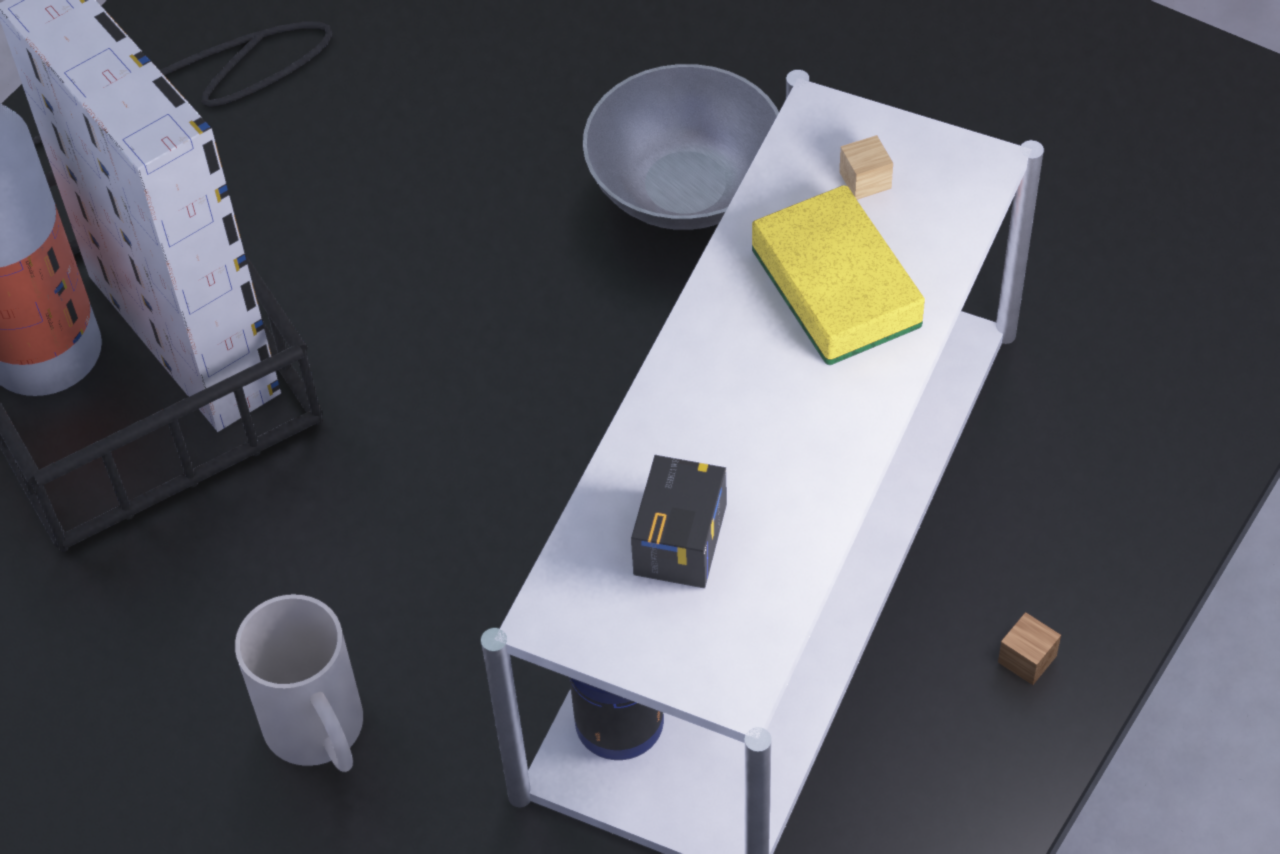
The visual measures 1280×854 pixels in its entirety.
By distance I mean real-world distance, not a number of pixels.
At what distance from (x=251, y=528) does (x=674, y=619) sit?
1.408 feet

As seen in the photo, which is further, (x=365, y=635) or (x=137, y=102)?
(x=365, y=635)

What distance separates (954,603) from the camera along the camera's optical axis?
1775mm

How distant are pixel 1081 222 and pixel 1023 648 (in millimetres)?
403

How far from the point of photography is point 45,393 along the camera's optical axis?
190.3 centimetres

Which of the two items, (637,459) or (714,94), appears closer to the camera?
(637,459)

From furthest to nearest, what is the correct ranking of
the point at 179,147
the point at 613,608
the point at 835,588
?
the point at 835,588 > the point at 179,147 > the point at 613,608

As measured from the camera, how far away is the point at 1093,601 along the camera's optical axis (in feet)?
5.814

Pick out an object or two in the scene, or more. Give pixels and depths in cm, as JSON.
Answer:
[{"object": "bowl", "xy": [677, 143], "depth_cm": 201.6}, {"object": "block", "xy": [866, 167], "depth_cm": 169.0}]

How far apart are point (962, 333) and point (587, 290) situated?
0.947ft

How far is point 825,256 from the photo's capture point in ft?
5.394

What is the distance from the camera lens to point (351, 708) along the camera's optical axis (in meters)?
1.701

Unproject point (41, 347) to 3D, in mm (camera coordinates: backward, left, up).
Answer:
(-1859, 440, 59)

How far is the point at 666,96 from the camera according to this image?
79.10 inches

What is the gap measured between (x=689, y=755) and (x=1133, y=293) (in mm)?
520

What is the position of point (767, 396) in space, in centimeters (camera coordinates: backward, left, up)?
(-162.0, -8.2, 2.0)

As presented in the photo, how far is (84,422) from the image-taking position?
188.9 centimetres

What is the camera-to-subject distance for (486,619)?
5.842ft
